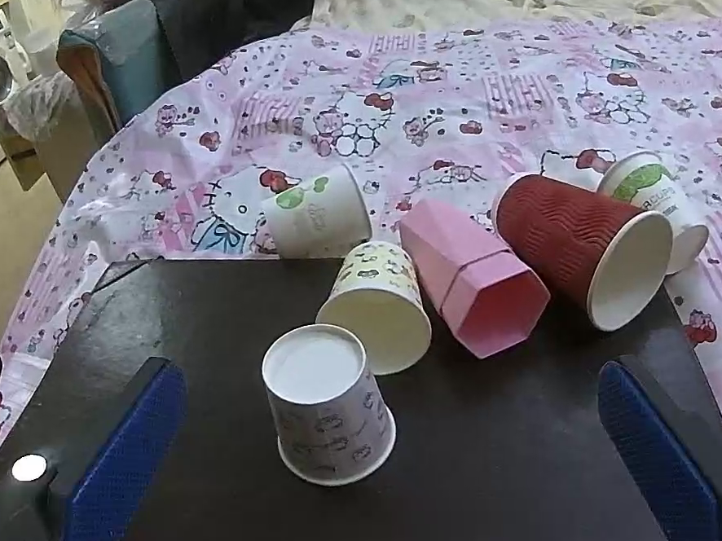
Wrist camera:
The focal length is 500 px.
Query: Compared with the cream printed cup located at x=336, y=432, does the small printed paper cup located at x=319, y=218 have more room between it and the photo's top edge?
Result: no
Query: To crop the small printed paper cup located at x=319, y=218 out of the photo while keeping the cream printed cup located at x=336, y=432, which edge should you trim from: top or bottom?
Result: top
